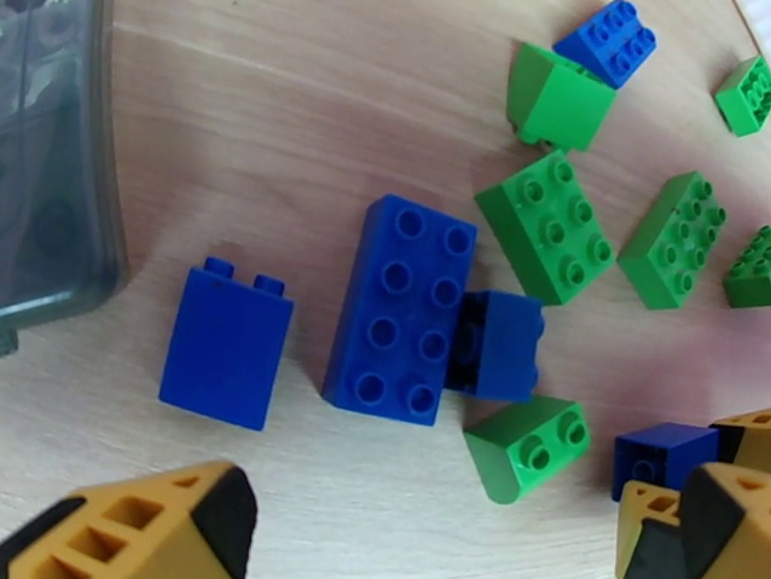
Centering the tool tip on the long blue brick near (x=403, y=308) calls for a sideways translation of 19 millimetres left.
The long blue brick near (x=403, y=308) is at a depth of 145 millimetres.
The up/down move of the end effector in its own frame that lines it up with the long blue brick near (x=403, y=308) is 3 millimetres up.
